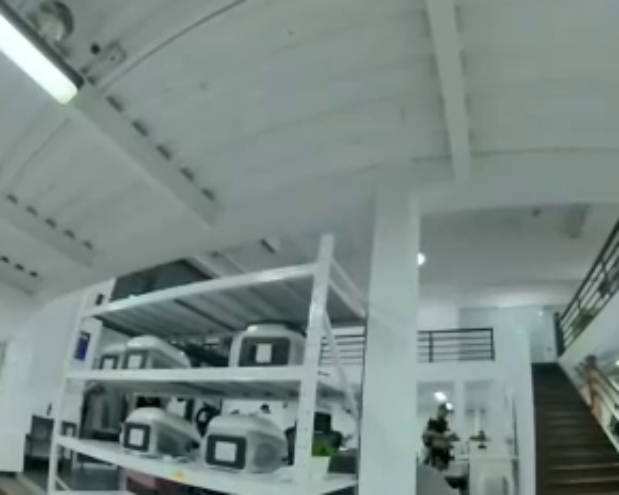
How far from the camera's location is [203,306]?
179.0 cm

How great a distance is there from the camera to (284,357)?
1338 millimetres

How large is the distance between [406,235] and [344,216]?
55.5 centimetres

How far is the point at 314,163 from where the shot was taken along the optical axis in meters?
2.282

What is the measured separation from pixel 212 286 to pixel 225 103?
3.589ft

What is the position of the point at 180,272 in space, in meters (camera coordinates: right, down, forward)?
(-2.760, 0.436, 7.141)

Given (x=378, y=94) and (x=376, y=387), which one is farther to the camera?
(x=378, y=94)

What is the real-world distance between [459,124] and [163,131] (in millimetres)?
1795

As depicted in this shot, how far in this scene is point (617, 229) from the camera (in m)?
3.231

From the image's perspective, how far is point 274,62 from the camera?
1.733 m

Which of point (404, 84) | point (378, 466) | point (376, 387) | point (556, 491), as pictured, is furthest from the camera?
point (556, 491)

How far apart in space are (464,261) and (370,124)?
5604 millimetres

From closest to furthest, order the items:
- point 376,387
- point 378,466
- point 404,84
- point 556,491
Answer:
point 378,466
point 376,387
point 404,84
point 556,491

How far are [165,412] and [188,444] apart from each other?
0.724 ft

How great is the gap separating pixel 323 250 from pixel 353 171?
1.106 m

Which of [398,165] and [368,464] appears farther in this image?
[398,165]

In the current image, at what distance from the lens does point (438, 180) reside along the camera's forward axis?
1.942m

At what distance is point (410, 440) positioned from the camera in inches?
48.09

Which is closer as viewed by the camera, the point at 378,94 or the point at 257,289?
the point at 257,289

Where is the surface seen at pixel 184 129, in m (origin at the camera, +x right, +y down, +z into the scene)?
(-0.804, -0.768, 2.178)

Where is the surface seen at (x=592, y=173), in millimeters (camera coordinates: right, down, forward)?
(1634, -576, 1538)

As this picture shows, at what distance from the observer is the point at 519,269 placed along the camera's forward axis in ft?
19.528

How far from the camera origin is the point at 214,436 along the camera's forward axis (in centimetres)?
132.5
